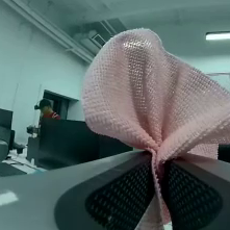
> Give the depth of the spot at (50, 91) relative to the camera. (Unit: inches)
140in.
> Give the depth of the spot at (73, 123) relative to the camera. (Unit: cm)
Close to 111cm.
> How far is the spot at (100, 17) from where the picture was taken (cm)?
That's 309cm.
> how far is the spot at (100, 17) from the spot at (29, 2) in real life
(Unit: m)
Close to 1.48m.
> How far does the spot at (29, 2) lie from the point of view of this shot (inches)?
The depth is 96in.
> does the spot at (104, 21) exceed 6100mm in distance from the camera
no
